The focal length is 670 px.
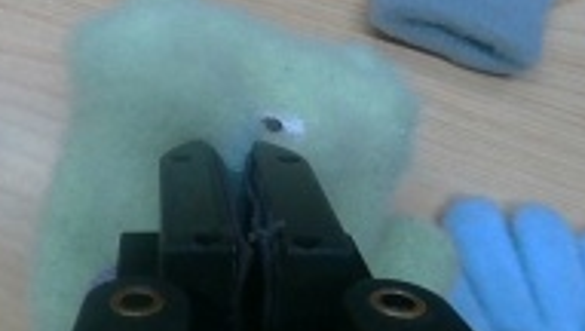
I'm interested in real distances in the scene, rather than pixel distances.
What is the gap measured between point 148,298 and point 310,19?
7.38 inches

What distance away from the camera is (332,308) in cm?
7.7

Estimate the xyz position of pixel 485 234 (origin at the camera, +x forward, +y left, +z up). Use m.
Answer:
(0.211, -0.055, -0.020)

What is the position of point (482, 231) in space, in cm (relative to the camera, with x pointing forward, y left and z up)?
(21.1, -5.4, -1.9)

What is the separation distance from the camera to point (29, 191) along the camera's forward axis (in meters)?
0.191

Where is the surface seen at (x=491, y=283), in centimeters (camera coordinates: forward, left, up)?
(20.3, -5.5, -3.3)

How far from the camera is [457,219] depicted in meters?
0.212

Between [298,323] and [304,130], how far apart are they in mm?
58

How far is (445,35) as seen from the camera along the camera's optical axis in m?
0.238

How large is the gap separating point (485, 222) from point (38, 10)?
0.161m

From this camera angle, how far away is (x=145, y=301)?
7.1cm

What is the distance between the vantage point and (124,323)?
65mm

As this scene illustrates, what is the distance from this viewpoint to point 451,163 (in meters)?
0.228

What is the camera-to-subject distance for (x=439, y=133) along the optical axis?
9.16 inches

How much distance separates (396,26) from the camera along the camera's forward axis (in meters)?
0.237
